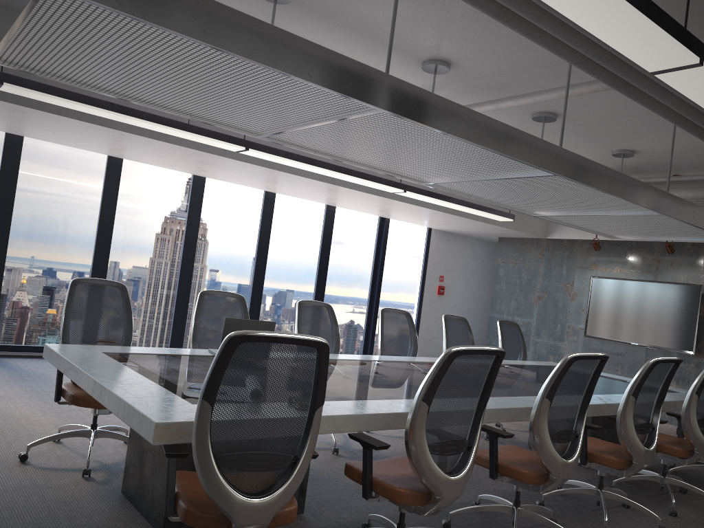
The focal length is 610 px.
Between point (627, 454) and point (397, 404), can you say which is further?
point (627, 454)

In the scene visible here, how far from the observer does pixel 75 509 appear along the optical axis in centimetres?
321

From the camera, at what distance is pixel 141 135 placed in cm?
603

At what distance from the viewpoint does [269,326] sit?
4.25 meters

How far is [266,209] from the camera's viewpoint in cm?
916

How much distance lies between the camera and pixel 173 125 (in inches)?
202

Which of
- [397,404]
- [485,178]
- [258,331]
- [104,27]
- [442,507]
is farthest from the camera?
[485,178]

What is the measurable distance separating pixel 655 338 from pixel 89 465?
7583 mm

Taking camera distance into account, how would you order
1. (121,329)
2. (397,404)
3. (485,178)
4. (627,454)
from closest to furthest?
(397,404), (627,454), (121,329), (485,178)

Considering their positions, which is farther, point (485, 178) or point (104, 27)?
point (485, 178)

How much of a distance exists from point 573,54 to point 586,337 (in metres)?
6.94

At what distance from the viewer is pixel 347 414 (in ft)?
9.47

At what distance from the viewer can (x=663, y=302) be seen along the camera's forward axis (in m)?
8.56

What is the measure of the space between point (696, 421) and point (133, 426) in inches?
158

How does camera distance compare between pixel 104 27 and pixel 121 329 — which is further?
pixel 121 329

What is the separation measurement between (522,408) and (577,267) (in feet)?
21.8

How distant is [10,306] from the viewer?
7.14m

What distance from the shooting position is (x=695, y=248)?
843 cm

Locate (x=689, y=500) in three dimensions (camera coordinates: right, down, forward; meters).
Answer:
(2.68, 1.88, 4.84)

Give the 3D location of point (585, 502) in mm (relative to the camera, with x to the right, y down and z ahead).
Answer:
(1707, 1742, 4459)

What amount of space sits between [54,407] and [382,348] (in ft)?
9.77

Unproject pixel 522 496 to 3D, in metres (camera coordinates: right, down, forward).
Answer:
(1.23, 1.68, 4.39)

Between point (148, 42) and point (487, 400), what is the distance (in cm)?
228
